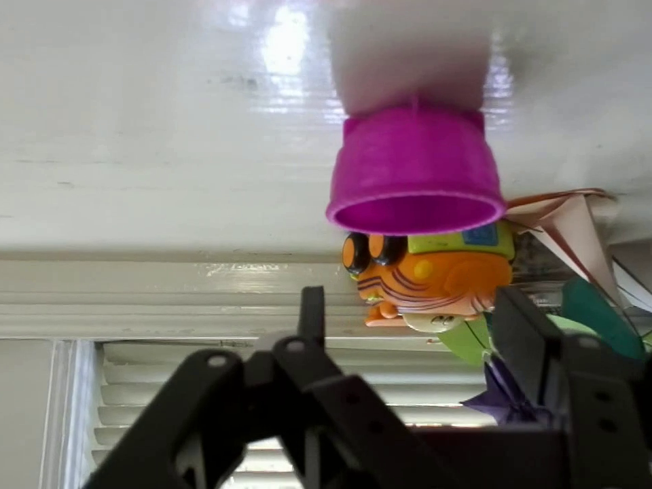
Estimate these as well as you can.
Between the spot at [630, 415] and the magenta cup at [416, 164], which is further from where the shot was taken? The magenta cup at [416, 164].
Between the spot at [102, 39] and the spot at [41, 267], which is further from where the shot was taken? The spot at [41, 267].
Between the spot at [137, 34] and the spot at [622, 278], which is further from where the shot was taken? The spot at [622, 278].
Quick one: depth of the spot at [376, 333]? Around 43.5 cm.
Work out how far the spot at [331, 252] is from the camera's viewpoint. Around 41.9 cm.
